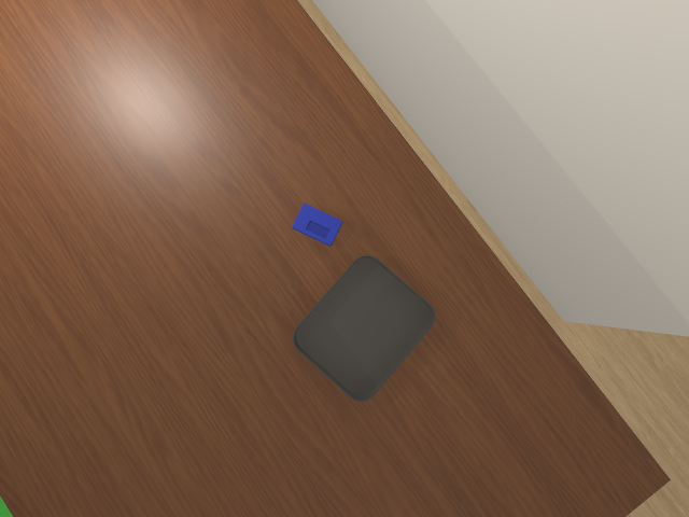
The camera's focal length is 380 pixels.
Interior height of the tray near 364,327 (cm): 2.5
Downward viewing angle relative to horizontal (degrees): 85
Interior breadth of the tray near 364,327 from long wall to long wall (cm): 14.4
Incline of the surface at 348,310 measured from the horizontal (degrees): 0
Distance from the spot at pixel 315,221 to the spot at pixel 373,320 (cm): 17.3
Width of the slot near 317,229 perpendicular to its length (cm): 1.6
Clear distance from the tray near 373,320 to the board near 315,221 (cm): 4.2
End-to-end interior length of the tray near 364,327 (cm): 17.2
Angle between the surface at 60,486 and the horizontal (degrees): 0
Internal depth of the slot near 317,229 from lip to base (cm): 1.0
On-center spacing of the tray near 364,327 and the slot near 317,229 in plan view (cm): 16.0
